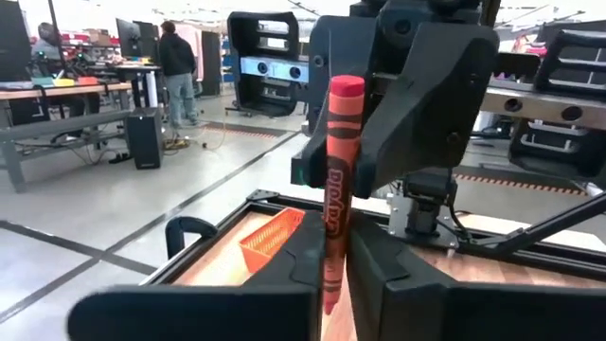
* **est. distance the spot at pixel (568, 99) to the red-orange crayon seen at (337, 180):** 10.5 cm.
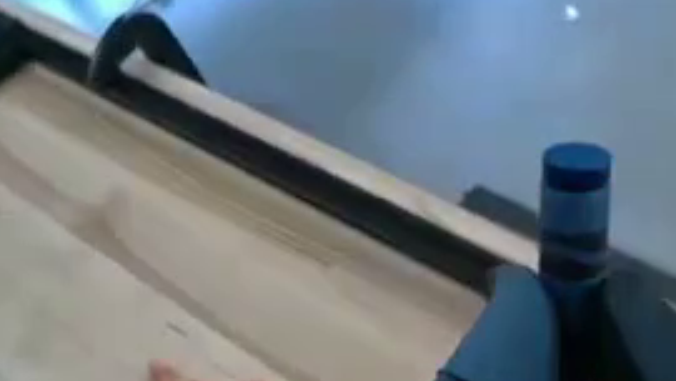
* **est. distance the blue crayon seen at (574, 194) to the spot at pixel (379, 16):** 202.4 cm.
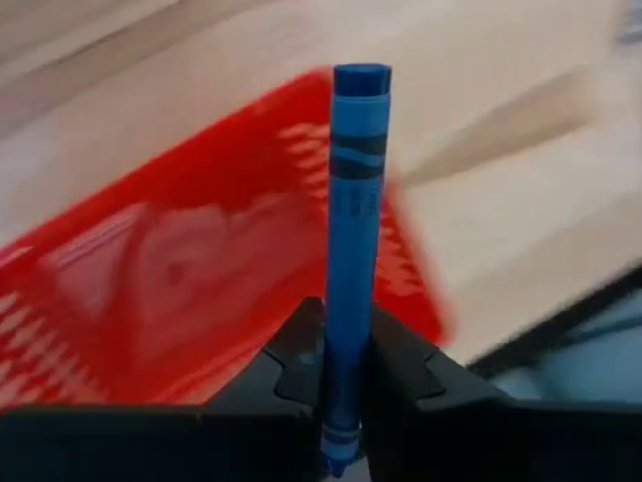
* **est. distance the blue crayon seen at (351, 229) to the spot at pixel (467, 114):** 16.5 cm.
